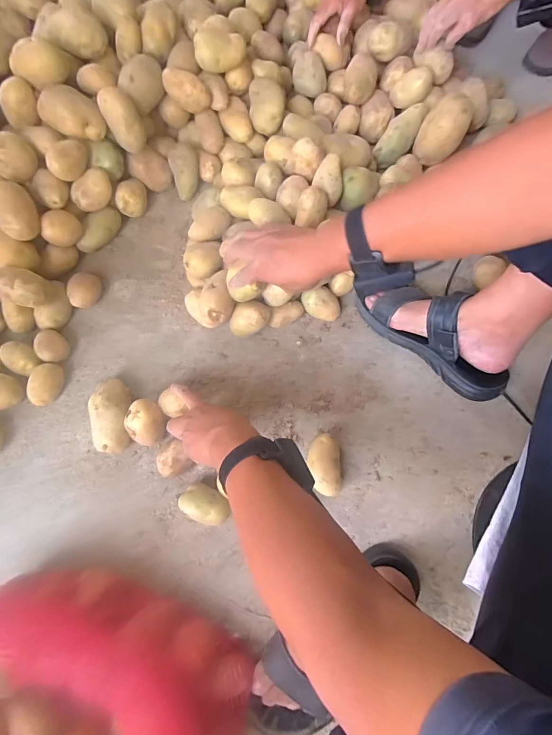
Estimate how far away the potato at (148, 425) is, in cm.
54.1
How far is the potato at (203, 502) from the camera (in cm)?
52.0
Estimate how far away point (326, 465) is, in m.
0.51
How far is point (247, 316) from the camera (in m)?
0.55
